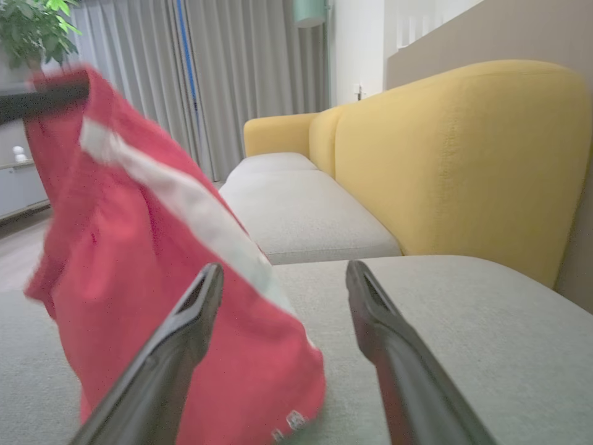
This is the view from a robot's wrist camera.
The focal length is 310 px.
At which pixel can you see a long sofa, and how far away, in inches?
(311,217), 31 in
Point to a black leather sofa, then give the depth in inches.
I don't see any black leather sofa in this image.
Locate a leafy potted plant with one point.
(23,28)
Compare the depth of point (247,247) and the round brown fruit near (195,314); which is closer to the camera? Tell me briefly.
I'd need a view that shows the round brown fruit, and this one doesn't.
